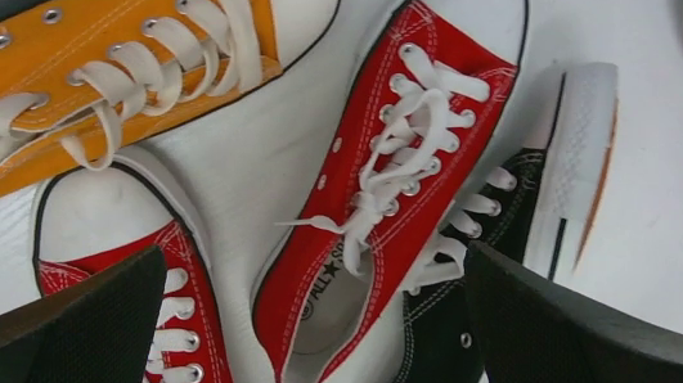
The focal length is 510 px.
Of the black sneaker or the red shoe @ (416, 140), which one would someone be wrong to call the one on the left in this photo?
the black sneaker

Which direction, as seen by the camera, would carry the orange shoe @ (203, 3) away from the red shoe @ (416, 140) rather than toward it: right or left?
left

If you listed the objects in the order a Hebrew reader scans a line, which comes last, the black sneaker or the orange shoe @ (203, 3)?
the orange shoe

Trimming the picture strip by strip from its top, does the orange shoe @ (203, 3) survive longer than the red shoe @ (416, 140)?
no

